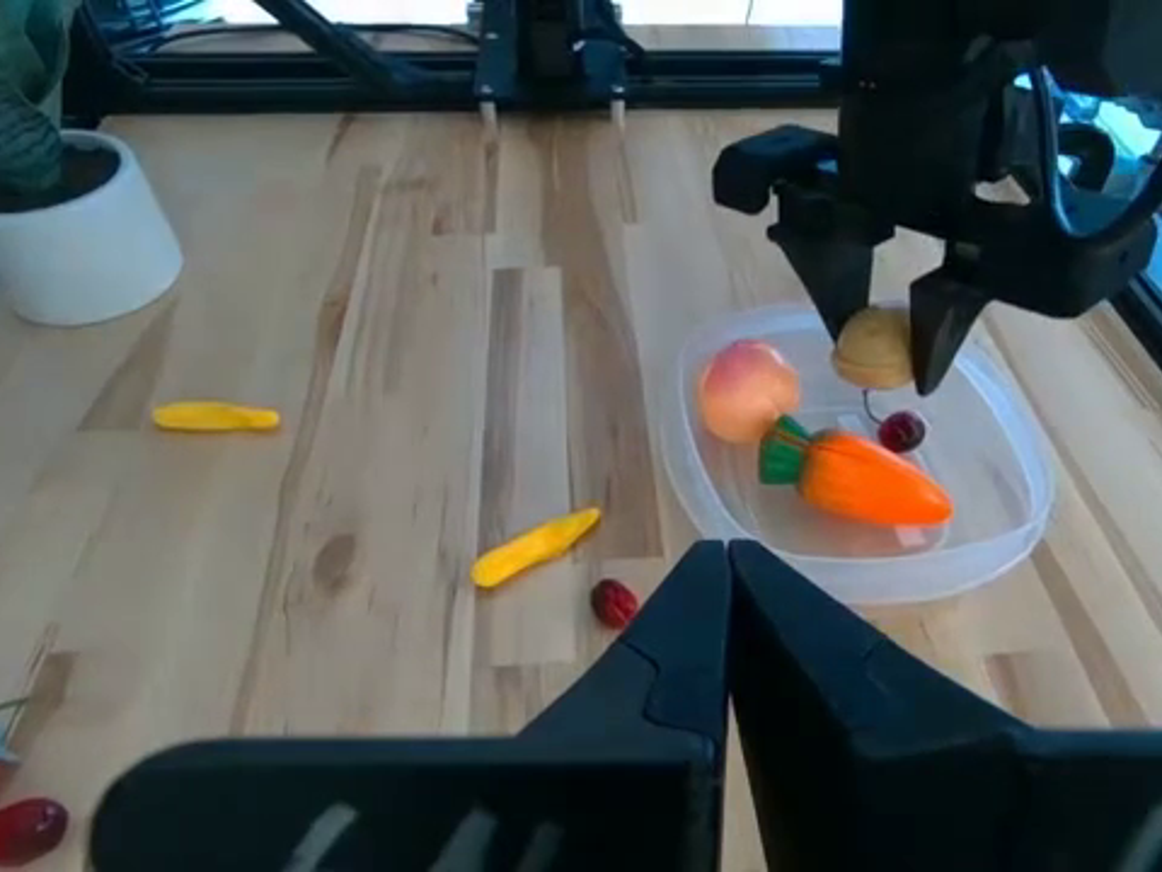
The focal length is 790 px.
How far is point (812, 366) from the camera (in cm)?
46.1
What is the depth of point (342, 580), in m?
0.351
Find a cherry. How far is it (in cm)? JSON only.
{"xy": [22, 832], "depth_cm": 26.7}
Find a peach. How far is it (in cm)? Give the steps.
Position in the image: (749, 383)
Edges: (706, 423), (781, 359)
Apparent size = √((781 − 706)² + (423 − 359)²) = 99 px
Physical size ≈ 5.1 cm
Depth = focal length × physical size ÷ apparent size = 790 × 5.1 ÷ 99 = 40.7 cm
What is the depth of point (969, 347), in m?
0.478
